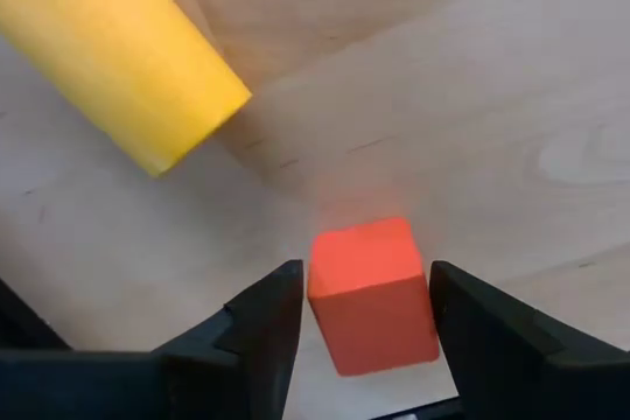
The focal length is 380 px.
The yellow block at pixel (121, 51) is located 81 millimetres from the end effector's fingertips.
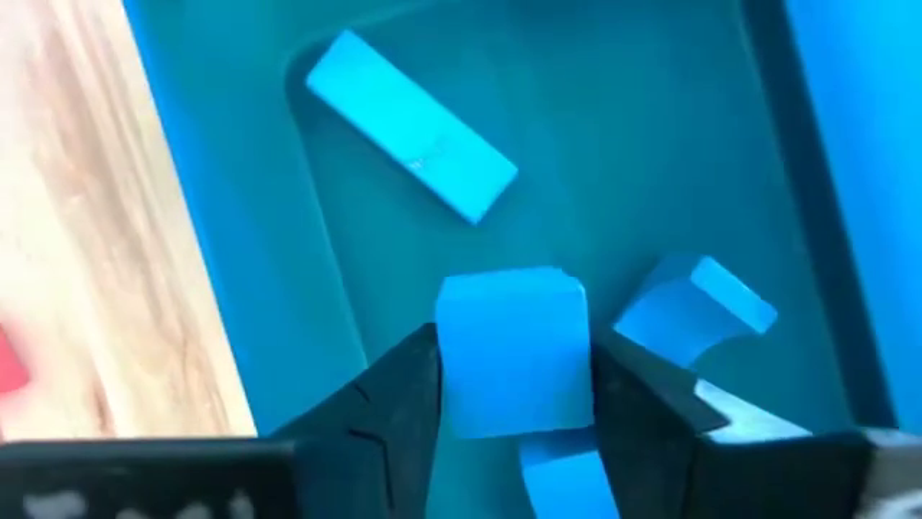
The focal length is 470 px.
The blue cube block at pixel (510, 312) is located 20 millimetres from the end effector's fingertips.
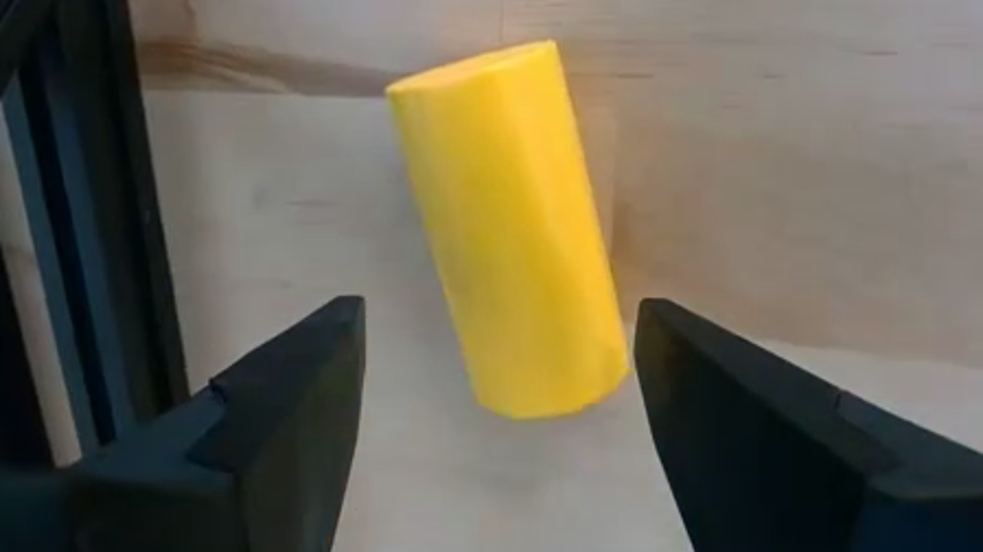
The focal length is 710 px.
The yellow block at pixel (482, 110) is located 35 millimetres from the end effector's fingertips.
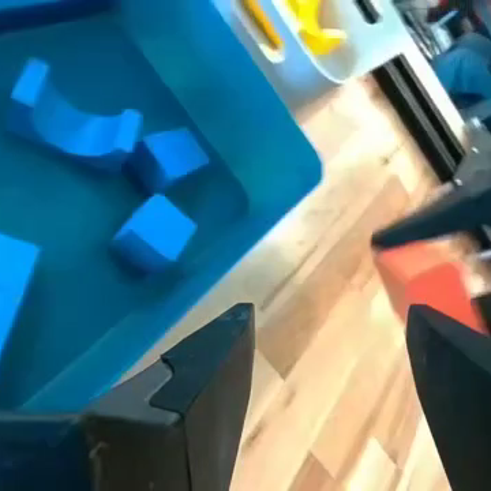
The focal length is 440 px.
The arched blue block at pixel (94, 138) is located 203 millimetres from the end effector's fingertips.
